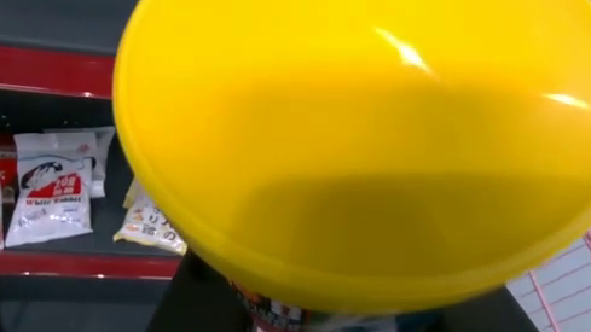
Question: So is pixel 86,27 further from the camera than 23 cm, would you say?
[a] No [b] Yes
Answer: [b]

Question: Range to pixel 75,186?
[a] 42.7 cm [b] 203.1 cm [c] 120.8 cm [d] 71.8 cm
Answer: [d]

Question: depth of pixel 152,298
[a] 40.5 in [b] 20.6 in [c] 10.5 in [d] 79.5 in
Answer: [a]

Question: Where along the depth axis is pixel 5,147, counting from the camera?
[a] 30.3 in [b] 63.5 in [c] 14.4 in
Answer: [a]

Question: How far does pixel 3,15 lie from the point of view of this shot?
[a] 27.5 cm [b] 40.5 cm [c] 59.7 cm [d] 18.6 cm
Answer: [b]

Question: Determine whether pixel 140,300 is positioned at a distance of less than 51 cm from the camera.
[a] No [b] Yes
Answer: [a]

